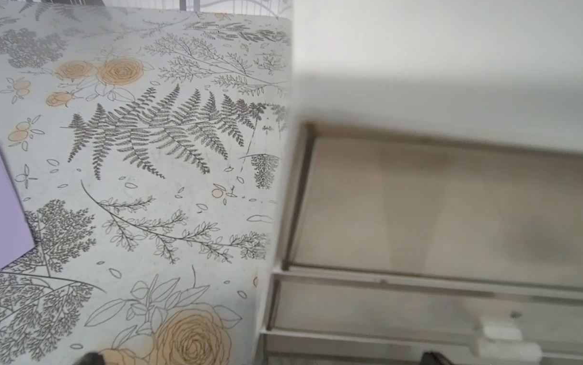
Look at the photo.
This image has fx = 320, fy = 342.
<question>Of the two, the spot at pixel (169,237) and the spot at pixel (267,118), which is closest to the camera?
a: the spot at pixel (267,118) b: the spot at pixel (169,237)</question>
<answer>b</answer>
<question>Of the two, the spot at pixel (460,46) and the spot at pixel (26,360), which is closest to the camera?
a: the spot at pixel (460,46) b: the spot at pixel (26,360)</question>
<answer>a</answer>
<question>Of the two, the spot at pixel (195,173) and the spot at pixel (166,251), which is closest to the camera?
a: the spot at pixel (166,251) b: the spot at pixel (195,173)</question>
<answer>a</answer>
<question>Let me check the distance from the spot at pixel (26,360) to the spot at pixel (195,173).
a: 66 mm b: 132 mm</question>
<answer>b</answer>
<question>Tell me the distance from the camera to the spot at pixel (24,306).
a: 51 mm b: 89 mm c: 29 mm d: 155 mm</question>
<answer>d</answer>
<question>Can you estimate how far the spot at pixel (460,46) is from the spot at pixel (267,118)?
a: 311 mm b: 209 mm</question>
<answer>b</answer>
